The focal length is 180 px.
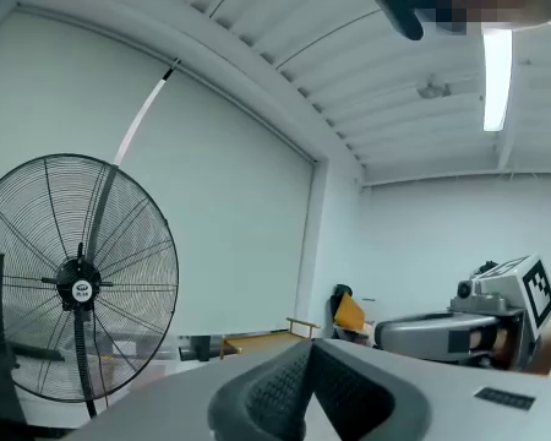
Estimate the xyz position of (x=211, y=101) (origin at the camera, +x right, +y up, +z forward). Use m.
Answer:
(-0.526, 0.952, 1.376)

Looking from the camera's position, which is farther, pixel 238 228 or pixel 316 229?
pixel 316 229

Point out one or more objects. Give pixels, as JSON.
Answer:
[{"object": "floor fan", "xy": [75, 287]}]

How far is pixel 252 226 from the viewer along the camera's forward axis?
1.540m

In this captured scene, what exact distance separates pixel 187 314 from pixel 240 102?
1.700 metres

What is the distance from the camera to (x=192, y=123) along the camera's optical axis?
1.284 meters

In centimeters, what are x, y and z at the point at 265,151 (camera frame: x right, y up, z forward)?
(-10.3, 63.0, 168.4)

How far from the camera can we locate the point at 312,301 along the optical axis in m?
1.644

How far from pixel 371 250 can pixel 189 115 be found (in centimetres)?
235.0

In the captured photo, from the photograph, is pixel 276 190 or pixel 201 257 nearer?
pixel 201 257

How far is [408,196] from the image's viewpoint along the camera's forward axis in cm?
205.0

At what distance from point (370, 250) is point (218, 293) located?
1.864m

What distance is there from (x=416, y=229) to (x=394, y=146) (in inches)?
40.91

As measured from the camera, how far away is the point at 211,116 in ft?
4.518

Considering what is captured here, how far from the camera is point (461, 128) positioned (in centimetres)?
120.2

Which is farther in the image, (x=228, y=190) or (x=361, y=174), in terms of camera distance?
(x=361, y=174)

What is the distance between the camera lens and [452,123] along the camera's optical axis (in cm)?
121.8

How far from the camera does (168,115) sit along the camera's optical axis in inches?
46.24
